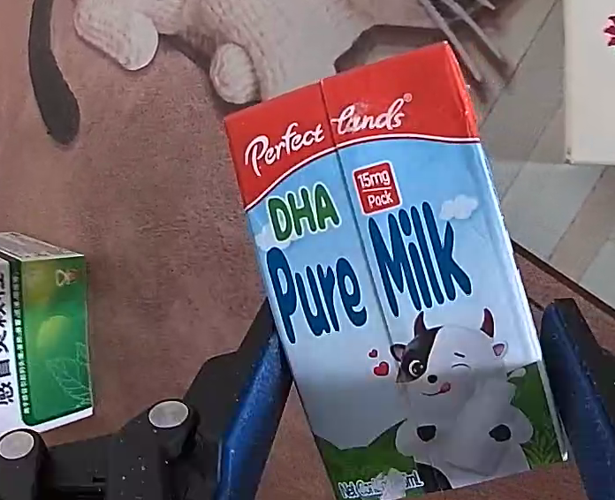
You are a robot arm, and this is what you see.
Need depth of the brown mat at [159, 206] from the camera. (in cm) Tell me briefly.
That's 22.5 cm.
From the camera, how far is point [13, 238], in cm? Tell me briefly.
The camera is 27.2 cm from point [13, 238].
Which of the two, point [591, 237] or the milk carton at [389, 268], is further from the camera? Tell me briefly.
I think point [591, 237].
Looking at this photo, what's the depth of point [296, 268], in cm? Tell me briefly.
9.0 cm, roughly.
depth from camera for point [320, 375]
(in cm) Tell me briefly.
Point [320, 375] sits about 8.8 cm away.
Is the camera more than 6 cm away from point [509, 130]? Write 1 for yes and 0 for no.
1
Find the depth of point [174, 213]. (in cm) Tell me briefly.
The depth is 22.1 cm.
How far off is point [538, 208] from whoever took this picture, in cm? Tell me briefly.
Point [538, 208] sits about 14.7 cm away.
